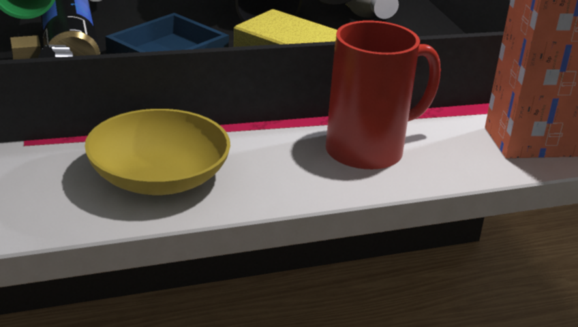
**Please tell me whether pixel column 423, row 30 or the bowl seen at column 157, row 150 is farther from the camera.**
pixel column 423, row 30

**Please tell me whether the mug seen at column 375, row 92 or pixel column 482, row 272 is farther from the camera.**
pixel column 482, row 272

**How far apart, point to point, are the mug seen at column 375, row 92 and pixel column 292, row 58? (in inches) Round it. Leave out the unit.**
4

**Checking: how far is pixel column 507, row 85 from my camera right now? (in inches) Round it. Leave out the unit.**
30

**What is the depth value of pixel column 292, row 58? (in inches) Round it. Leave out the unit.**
31

